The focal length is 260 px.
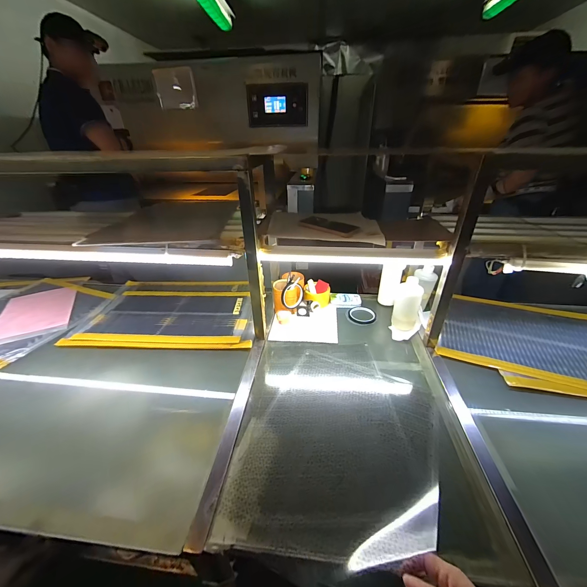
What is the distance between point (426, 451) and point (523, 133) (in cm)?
164.7

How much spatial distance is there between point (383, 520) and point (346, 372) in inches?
12.75

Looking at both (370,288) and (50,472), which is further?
(370,288)

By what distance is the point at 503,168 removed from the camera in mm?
1508

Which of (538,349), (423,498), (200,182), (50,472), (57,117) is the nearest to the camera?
(423,498)

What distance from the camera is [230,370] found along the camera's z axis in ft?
3.430

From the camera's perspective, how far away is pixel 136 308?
1012mm

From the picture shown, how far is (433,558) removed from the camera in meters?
0.357

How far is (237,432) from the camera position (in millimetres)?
568

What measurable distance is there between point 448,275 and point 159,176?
182.9 cm

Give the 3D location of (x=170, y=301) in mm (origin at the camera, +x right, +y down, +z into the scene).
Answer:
(-497, 31, 1065)

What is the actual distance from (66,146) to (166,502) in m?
1.905

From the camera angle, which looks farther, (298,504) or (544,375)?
(544,375)

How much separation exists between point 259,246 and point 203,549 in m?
0.599

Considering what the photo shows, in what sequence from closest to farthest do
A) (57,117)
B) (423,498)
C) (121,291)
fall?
(423,498) < (121,291) < (57,117)

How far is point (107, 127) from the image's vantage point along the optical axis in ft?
4.398

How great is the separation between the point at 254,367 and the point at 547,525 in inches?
36.47

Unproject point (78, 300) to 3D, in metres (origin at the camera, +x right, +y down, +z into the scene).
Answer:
(-0.858, 0.028, 1.058)

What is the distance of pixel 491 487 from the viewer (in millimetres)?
473

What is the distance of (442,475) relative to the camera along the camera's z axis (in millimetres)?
491

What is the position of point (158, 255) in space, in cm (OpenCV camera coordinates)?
(-35.2, -9.9, 68.9)

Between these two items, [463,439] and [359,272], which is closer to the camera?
[463,439]

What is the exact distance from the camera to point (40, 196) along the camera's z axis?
1959mm
